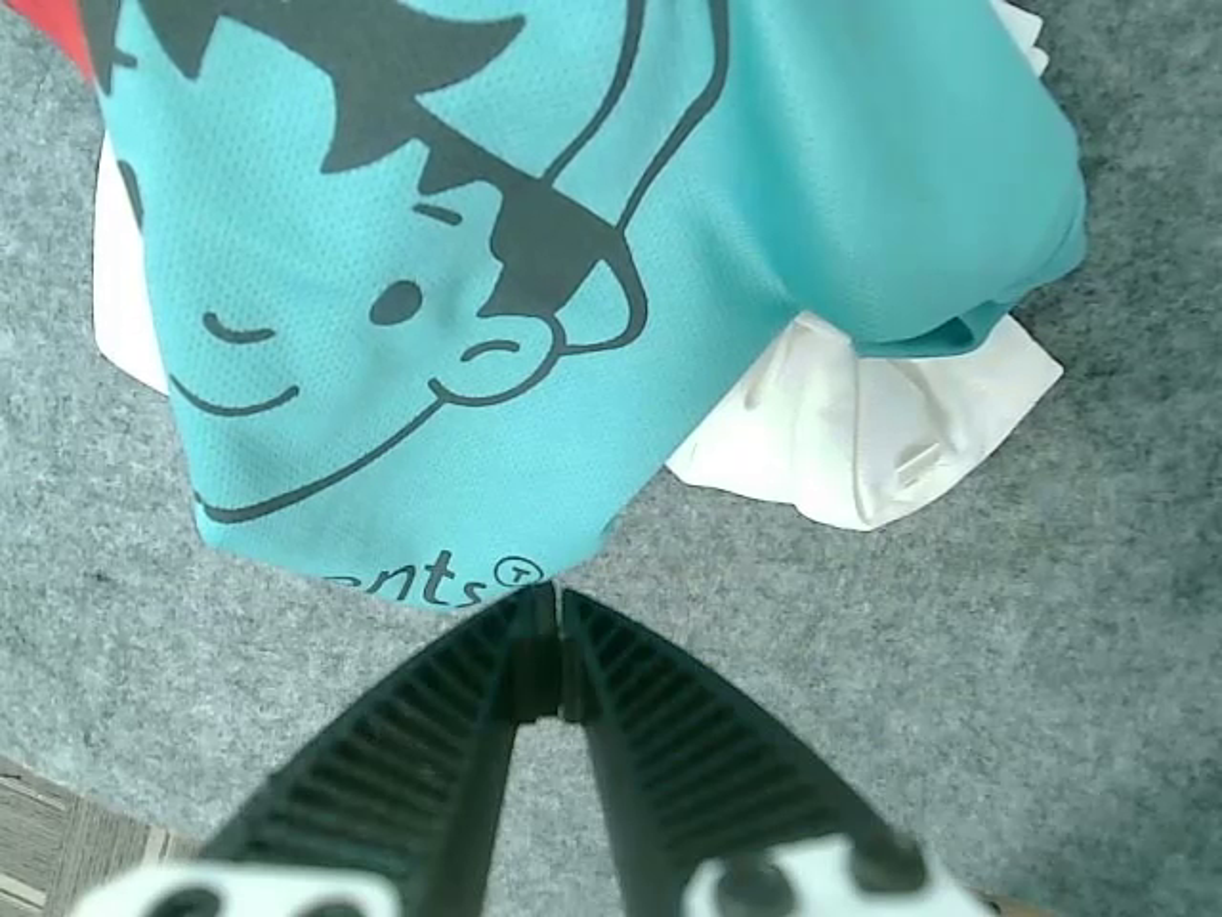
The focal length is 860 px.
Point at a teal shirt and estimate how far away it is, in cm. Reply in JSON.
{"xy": [480, 251], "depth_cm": 14.3}
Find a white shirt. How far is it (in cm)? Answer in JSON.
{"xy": [883, 426], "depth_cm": 21.9}
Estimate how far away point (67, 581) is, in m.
0.282
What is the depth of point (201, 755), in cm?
28.6
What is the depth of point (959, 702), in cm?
24.7
